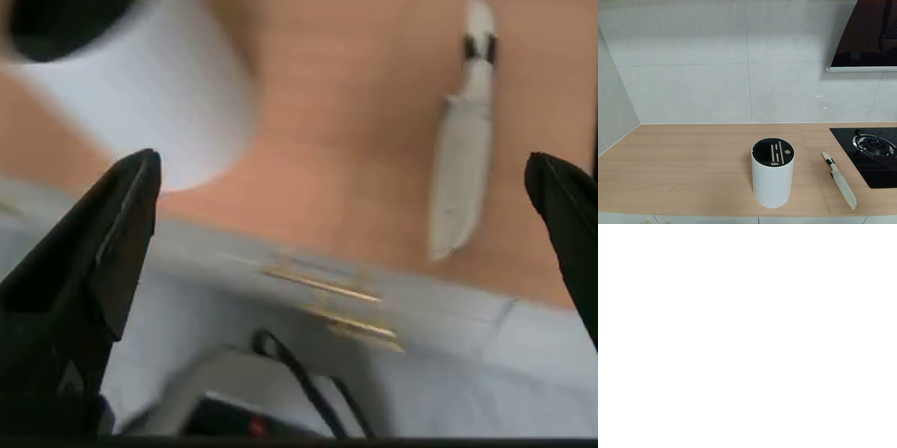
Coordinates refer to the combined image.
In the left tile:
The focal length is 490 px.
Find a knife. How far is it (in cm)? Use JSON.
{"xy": [463, 134], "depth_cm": 45.9}
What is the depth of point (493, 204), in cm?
43.8
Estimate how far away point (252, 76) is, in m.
0.558
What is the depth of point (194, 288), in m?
1.322
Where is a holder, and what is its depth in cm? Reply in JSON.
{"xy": [126, 51], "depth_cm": 33.9}
